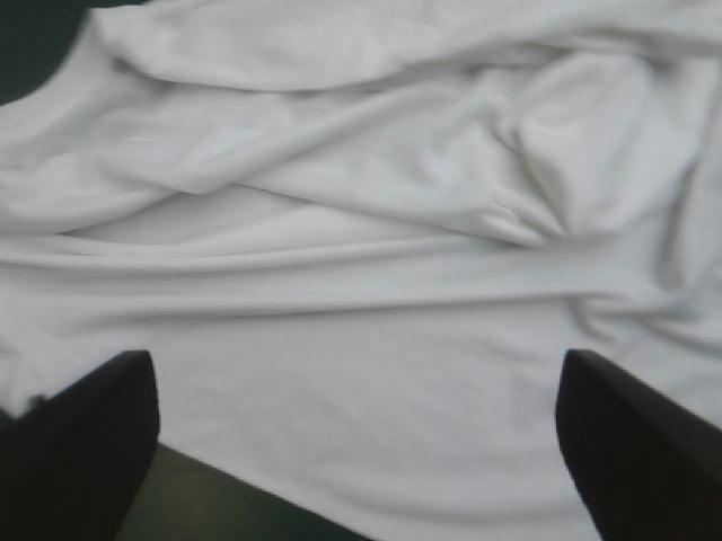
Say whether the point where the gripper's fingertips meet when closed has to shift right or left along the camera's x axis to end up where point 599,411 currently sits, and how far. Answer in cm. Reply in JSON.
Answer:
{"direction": "right", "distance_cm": 4.2}

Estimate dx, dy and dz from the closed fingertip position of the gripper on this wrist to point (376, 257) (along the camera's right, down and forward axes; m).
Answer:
(0.010, -0.023, 0.199)

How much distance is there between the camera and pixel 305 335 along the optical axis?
12.89 inches

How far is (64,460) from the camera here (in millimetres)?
86

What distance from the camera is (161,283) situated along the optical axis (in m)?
0.337

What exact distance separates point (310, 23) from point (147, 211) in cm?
15.7

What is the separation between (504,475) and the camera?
0.991 feet

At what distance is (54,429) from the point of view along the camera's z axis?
0.084 metres

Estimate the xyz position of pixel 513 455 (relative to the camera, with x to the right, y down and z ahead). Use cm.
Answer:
(8.4, 11.4, 30.0)

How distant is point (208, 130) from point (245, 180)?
0.041 metres

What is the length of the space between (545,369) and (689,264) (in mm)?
103

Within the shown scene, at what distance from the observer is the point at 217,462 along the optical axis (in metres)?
0.321

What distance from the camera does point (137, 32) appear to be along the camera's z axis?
14.15 inches

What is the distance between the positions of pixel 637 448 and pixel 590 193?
26.2 centimetres

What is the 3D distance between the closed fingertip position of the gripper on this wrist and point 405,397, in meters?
0.207

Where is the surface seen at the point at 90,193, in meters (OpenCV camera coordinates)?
(-0.163, -0.031, 0.346)

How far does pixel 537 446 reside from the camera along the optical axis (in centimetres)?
29.9

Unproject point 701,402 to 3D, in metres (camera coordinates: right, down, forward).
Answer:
(0.189, 0.088, 0.308)

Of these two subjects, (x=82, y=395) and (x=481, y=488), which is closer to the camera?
(x=82, y=395)

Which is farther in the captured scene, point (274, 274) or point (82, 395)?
point (274, 274)

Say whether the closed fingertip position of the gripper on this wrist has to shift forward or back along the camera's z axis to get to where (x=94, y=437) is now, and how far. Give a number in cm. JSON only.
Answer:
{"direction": "back", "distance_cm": 2.6}

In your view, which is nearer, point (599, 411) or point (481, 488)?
point (599, 411)

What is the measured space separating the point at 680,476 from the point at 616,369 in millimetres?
29

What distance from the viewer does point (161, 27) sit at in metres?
0.359

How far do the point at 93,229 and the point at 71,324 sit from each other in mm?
58
